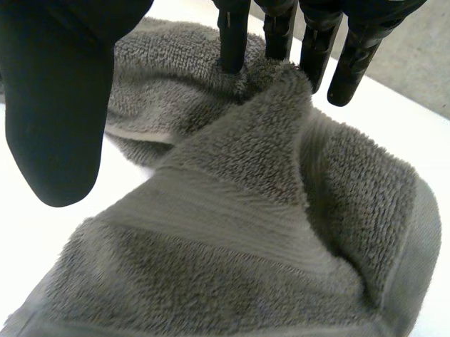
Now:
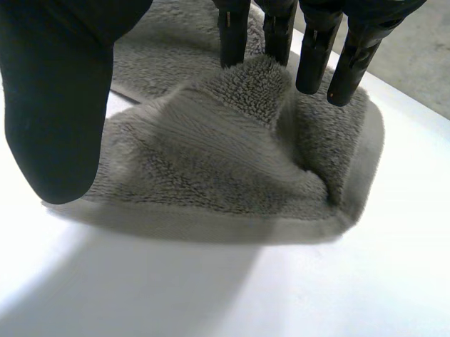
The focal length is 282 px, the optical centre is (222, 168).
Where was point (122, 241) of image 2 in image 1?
out of view
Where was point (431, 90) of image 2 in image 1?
out of view
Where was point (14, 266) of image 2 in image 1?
out of view
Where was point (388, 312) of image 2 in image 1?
out of view
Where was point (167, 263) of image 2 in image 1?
out of view
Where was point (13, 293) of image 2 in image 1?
out of view
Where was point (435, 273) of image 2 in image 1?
out of view
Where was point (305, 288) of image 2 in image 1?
out of view
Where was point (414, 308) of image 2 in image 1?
out of view
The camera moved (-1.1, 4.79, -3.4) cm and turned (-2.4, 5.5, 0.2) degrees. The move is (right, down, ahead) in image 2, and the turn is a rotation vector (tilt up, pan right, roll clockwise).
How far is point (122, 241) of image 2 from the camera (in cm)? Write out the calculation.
Same point in image 1: out of view, so can't triangulate
Depth ≈ 14.8 cm
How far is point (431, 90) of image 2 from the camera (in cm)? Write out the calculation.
Same point in image 1: out of view, so can't triangulate
Depth ≈ 61.4 cm
